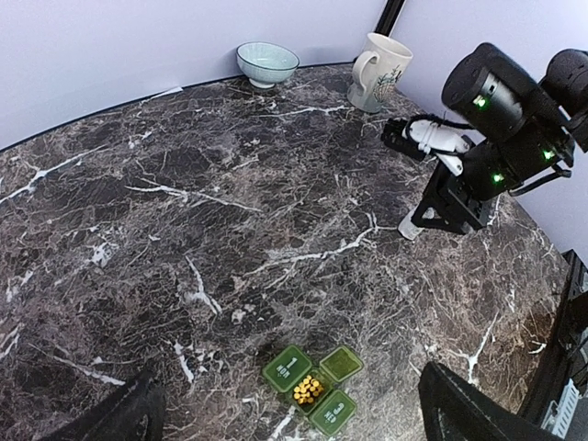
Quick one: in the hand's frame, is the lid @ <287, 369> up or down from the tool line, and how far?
down by 13 centimetres
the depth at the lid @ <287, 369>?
25 centimetres
